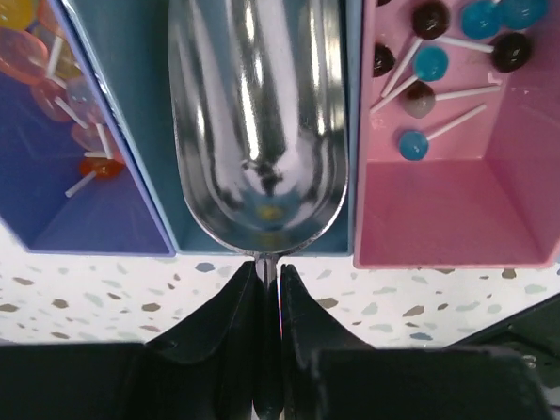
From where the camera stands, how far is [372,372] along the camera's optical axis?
0.03 m

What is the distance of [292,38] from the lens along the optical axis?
0.11m

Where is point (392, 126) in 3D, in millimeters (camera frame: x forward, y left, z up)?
(171, -53, 39)

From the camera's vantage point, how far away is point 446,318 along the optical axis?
302 millimetres

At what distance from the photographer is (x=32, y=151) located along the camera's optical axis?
6.54 inches

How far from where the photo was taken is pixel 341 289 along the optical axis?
0.29 meters

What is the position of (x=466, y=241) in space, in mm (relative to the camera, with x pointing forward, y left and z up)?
(142, -73, -12)

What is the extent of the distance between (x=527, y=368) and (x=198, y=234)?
5.37 inches

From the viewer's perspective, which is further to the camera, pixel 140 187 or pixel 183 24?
pixel 140 187

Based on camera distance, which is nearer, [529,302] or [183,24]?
[183,24]

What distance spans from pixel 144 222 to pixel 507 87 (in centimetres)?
16.7

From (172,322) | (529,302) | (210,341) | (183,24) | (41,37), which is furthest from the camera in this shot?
(172,322)

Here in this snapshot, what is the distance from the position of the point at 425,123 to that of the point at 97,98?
13.6 centimetres

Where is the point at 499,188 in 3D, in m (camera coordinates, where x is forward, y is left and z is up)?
(0.158, -0.097, 0.009)

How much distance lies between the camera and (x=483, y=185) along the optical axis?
0.16 metres

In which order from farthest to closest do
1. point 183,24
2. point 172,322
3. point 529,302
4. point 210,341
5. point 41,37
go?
point 172,322
point 529,302
point 41,37
point 183,24
point 210,341

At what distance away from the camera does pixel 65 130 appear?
0.602ft

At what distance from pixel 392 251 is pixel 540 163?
6.1 centimetres

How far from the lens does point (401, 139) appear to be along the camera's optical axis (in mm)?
172

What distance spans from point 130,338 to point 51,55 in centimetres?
31.3

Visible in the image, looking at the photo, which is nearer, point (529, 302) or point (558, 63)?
point (558, 63)

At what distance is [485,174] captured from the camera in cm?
16.6

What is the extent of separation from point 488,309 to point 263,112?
266 mm
